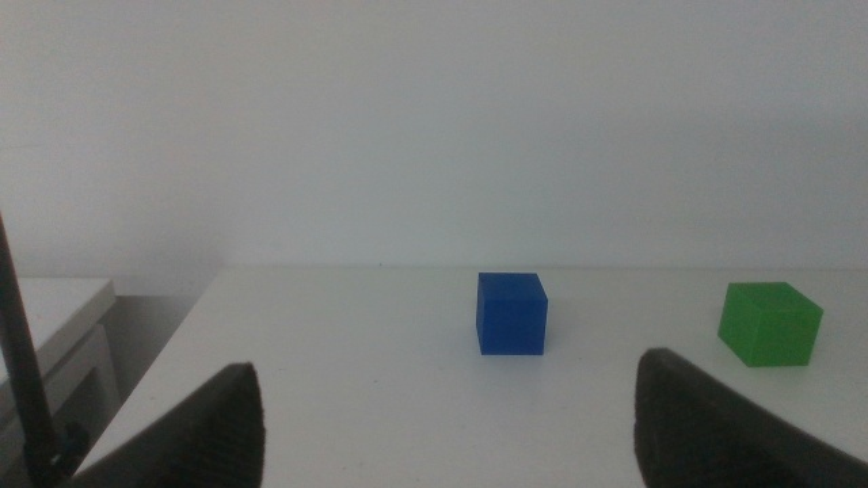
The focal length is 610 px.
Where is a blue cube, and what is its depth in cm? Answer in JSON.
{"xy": [511, 315], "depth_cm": 48.5}
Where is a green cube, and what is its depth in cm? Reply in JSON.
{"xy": [768, 326], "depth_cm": 47.2}
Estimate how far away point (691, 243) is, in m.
0.65
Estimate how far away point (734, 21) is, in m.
0.57
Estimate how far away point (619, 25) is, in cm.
56.8
